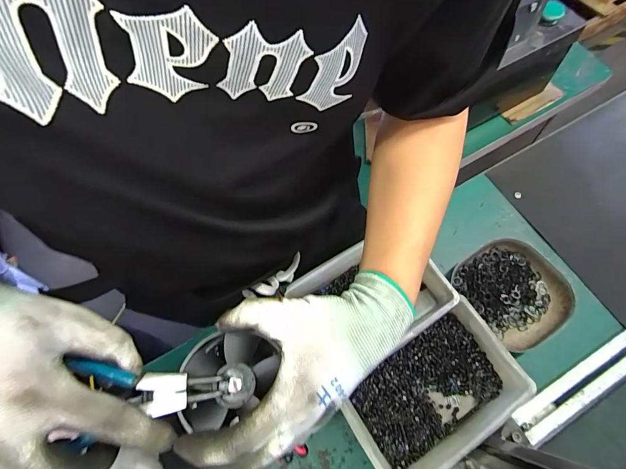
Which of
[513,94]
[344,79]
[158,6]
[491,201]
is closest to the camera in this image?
[158,6]

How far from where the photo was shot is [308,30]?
0.163 meters

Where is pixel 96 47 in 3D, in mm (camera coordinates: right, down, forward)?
(-96, -84, 168)

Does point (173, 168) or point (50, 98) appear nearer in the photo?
point (50, 98)

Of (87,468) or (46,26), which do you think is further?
(87,468)

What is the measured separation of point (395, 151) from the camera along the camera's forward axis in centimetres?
32.4

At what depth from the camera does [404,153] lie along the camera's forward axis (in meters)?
0.318

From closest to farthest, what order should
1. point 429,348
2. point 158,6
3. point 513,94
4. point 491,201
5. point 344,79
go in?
point 158,6 < point 344,79 < point 429,348 < point 491,201 < point 513,94

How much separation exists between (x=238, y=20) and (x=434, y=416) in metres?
0.449

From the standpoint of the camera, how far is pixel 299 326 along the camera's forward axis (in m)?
0.255

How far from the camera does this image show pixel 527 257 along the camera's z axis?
1.591ft

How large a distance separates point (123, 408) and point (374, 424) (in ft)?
0.996

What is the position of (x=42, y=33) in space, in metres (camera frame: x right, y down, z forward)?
(-0.110, -0.082, 0.155)

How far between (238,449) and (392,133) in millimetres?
286

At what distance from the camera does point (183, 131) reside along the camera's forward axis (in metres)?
0.214

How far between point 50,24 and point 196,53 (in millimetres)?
55

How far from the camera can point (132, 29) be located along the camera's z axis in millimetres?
160

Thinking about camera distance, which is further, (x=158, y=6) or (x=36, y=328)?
(x=36, y=328)

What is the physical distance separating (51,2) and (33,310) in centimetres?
16.8

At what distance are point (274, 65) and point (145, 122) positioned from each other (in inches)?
3.01

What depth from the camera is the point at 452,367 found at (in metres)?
0.438

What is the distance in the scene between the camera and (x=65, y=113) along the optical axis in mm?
169

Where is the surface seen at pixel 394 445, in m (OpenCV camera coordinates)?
(0.098, 0.251, 0.407)
